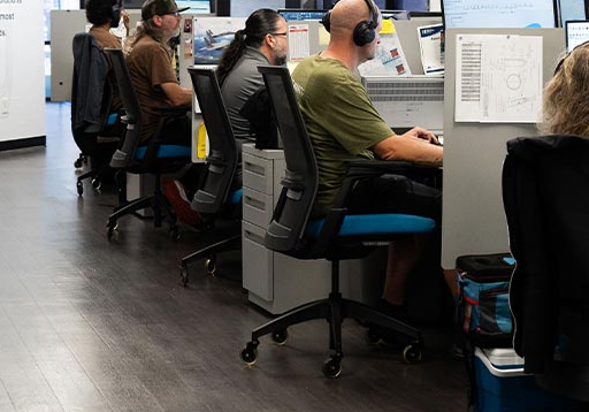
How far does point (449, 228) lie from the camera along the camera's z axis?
13.1ft

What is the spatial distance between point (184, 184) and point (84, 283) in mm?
1253

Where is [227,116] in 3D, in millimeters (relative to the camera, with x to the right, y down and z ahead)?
(-289, -382, 5420)

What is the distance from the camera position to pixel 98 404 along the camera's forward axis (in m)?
3.93

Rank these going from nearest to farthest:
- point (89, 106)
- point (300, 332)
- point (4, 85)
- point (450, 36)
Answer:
point (450, 36)
point (300, 332)
point (89, 106)
point (4, 85)

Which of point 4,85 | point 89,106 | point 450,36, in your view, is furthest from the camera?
point 4,85

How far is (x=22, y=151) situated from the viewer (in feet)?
37.7

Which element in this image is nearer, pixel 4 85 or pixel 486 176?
pixel 486 176

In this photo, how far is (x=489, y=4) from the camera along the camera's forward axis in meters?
5.25

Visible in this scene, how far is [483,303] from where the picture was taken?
142 inches

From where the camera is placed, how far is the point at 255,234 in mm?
5184

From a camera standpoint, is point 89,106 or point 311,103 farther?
point 89,106

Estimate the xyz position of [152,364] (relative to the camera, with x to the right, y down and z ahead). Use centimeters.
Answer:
(-49, 55, 441)

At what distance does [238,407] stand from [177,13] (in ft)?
12.6

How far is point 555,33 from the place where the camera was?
391 cm

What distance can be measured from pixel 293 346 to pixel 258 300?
2.10ft

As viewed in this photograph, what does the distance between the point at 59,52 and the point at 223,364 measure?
11.9 meters

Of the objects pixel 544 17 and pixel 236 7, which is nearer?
pixel 544 17

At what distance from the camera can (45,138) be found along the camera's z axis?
12.0 meters

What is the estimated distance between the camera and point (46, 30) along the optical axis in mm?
19899

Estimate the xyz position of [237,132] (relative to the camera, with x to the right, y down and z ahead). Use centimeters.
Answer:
(-26, -33, 574)

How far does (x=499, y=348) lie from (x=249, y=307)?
190cm

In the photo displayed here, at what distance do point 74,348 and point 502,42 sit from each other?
1.93m
